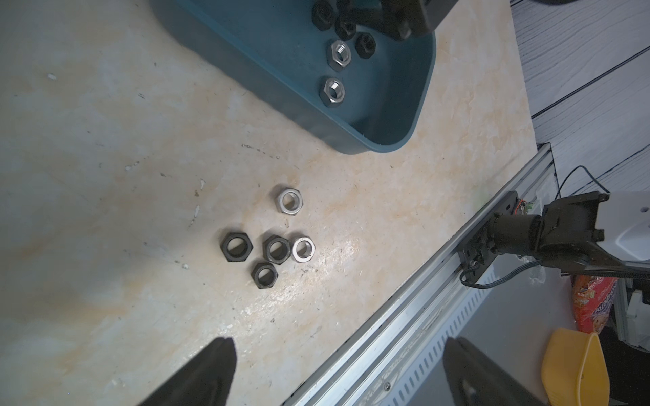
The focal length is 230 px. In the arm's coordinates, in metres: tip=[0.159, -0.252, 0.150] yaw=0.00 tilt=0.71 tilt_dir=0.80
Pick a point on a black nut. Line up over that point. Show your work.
Black nut: pixel (235, 255)
Spot straight below the gripper: (260, 278)
Gap right in the picture: about -0.020 m
Gap up in the picture: about 0.020 m
Picture right, in the arm's axes = (cos(yaw), sin(yaw)) = (cos(0.00), sin(0.00)) = (1.000, 0.000)
Picture up, in the arm's axes = (-sin(yaw), cos(yaw)) = (0.000, 1.000)
Move = gap right * picture right + gap up * picture up = -0.020 * (1.000, 0.000) + 0.020 * (0.000, 1.000) = (-0.020, 0.020) m
New position = tip + move = (0.159, -0.252) + (-0.020, 0.020) = (0.139, -0.232) m
Distance to move = sqrt((-0.020)^2 + 0.020^2) = 0.028 m
Already lined up (within 0.02 m)? 0.028 >= 0.02, so no
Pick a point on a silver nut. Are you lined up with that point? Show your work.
Silver nut: pixel (339, 54)
Spot straight below the gripper: (260, 278)
Gap right in the picture: about 0.083 m
Gap up in the picture: about 0.216 m
Picture right, in the arm's axes = (cos(yaw), sin(yaw)) = (cos(0.00), sin(0.00)) = (1.000, 0.000)
Picture up, in the arm's axes = (-sin(yaw), cos(yaw)) = (0.000, 1.000)
Move = gap right * picture right + gap up * picture up = 0.083 * (1.000, 0.000) + 0.216 * (0.000, 1.000) = (0.083, 0.216) m
New position = tip + move = (0.159, -0.252) + (0.083, 0.216) = (0.242, -0.036) m
Distance to move = sqrt(0.083^2 + 0.216^2) = 0.231 m
Lined up (within 0.02 m)? 0.231 >= 0.02, so no
